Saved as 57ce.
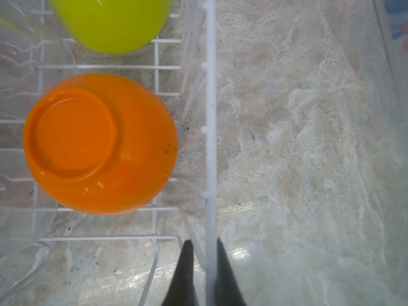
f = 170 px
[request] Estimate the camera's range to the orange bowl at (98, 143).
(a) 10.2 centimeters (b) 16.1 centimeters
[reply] (a)
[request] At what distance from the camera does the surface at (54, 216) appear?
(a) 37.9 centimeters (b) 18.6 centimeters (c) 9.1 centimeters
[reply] (b)
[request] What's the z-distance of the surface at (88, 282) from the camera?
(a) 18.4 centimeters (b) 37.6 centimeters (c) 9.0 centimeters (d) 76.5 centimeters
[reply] (a)
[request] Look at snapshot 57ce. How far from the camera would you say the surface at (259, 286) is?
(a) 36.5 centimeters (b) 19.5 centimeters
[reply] (b)
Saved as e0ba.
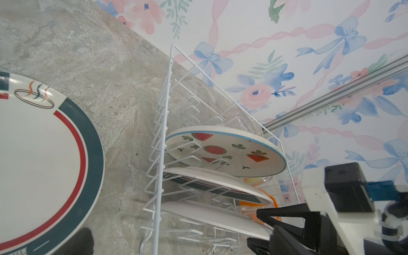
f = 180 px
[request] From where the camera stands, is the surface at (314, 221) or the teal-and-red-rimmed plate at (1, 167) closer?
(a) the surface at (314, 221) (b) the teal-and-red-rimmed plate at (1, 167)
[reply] (b)
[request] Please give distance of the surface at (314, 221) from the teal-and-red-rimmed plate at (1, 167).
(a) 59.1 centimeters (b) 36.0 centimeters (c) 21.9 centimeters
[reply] (b)
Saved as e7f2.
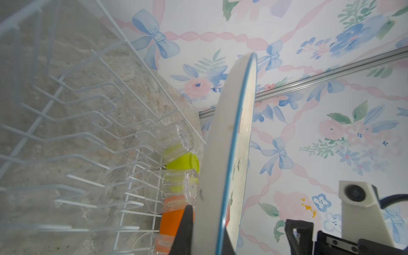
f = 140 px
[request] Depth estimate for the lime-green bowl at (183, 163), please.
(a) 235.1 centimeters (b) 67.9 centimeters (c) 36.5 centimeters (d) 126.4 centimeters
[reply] (c)
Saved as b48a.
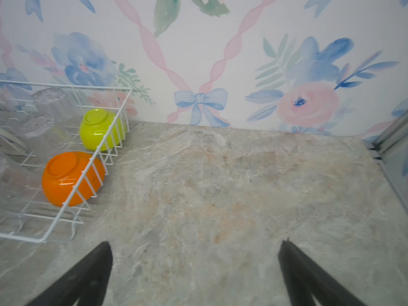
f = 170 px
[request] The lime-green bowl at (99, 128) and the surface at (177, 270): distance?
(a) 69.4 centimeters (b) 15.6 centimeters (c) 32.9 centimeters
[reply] (c)
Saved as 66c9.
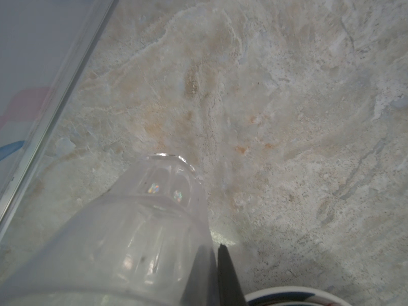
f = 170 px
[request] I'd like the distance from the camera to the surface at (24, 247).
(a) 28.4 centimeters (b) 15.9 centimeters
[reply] (b)
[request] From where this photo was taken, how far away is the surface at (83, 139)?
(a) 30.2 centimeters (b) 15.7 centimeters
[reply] (b)
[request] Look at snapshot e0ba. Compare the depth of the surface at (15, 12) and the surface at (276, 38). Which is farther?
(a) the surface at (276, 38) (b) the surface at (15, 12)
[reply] (a)
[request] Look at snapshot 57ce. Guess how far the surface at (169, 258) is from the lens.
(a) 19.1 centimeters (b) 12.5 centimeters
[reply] (a)
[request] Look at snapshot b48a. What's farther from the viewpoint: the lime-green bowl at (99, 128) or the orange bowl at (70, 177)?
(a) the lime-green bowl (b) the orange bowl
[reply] (a)
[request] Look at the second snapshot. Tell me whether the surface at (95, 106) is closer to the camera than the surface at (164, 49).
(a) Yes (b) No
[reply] (a)
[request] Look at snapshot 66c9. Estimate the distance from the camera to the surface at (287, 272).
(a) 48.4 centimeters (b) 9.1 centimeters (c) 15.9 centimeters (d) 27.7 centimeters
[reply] (c)
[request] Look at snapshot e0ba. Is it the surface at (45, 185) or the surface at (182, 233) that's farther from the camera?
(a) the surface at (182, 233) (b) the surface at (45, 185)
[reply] (a)
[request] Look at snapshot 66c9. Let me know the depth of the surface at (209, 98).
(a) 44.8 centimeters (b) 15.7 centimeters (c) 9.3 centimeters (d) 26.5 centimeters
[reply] (b)
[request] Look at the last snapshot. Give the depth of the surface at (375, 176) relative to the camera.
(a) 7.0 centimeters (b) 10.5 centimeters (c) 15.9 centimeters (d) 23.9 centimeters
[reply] (c)
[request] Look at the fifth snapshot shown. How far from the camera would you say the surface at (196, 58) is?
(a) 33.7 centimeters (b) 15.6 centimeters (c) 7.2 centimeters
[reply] (b)
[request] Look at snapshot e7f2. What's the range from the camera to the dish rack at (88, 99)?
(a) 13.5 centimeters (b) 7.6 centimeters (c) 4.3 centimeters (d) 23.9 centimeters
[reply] (d)
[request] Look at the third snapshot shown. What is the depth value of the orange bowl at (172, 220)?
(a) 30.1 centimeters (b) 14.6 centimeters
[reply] (a)
